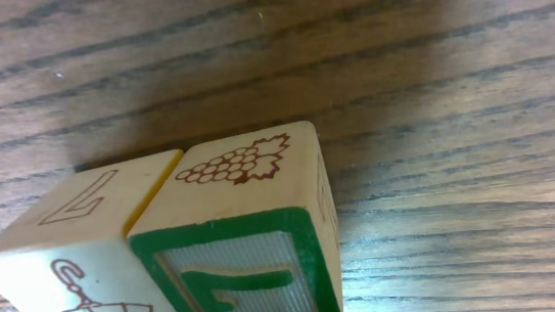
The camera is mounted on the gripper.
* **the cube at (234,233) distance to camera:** 5.0 centimeters
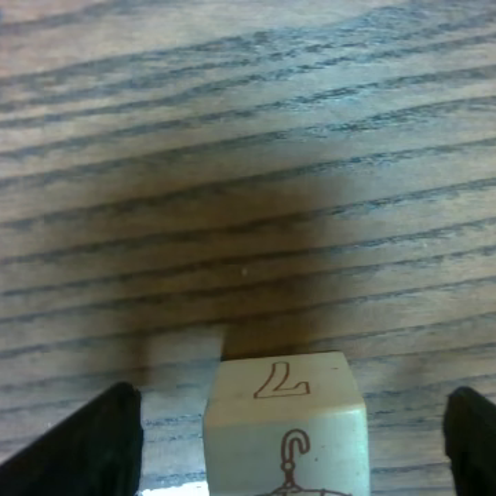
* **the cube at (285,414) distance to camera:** 8.1 centimeters
